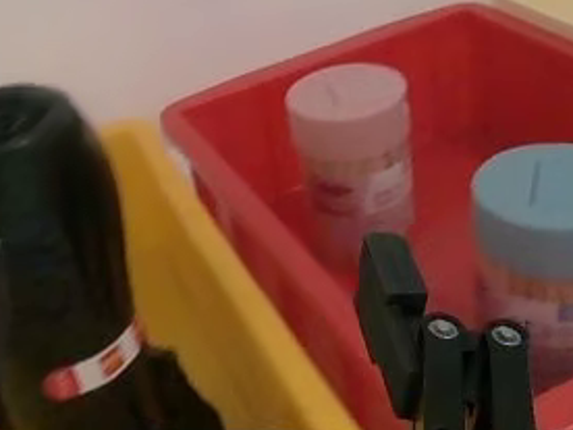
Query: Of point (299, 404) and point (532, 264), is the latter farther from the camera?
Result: Yes.
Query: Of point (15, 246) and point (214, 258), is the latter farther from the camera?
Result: Yes.
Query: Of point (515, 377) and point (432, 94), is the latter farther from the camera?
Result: Yes.
